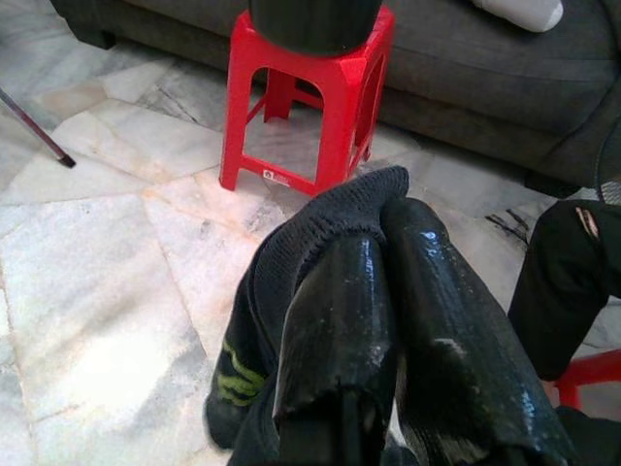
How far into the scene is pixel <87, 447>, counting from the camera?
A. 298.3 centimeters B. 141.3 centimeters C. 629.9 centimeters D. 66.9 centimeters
D.
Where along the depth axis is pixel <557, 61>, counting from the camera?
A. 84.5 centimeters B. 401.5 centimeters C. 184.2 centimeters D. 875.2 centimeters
A.
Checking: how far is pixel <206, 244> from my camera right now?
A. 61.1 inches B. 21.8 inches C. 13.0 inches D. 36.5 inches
D.
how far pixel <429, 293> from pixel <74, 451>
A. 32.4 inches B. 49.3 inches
A.
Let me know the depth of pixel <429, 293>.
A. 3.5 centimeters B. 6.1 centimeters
B.
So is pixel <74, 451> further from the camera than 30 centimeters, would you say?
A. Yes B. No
A.
